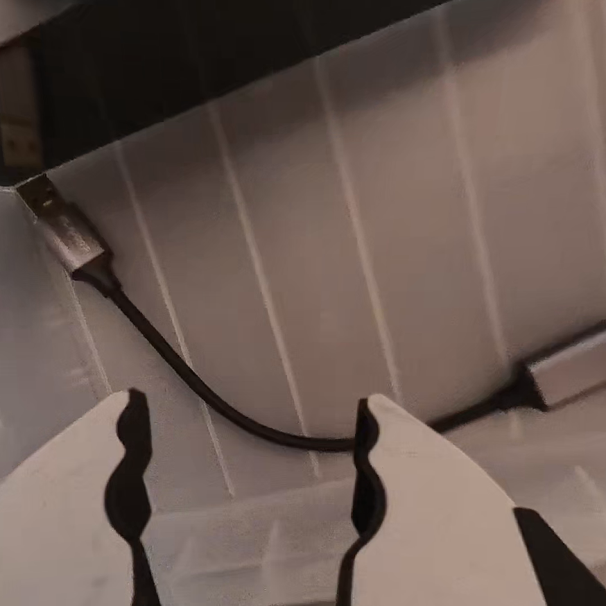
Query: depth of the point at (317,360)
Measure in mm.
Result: 196
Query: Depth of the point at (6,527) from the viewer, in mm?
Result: 78
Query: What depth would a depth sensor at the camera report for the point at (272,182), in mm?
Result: 194
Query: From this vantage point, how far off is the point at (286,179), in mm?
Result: 193
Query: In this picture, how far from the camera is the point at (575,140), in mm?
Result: 183
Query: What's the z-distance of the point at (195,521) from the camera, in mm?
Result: 199
